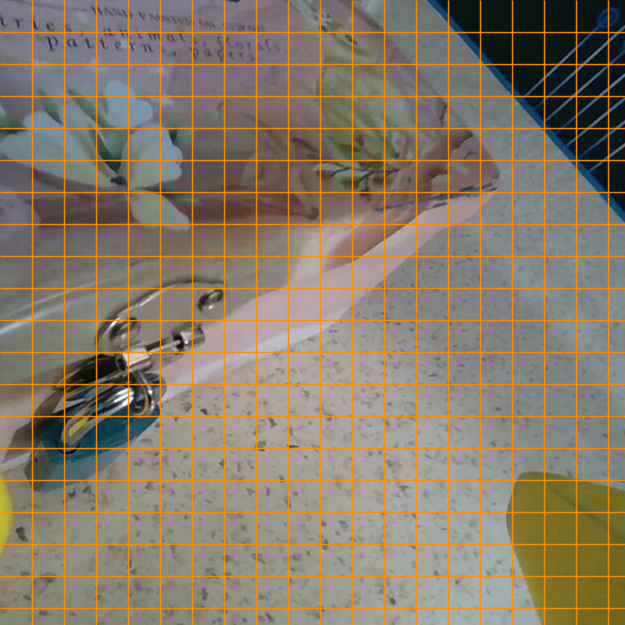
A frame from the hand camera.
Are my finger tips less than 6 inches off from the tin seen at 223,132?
Yes
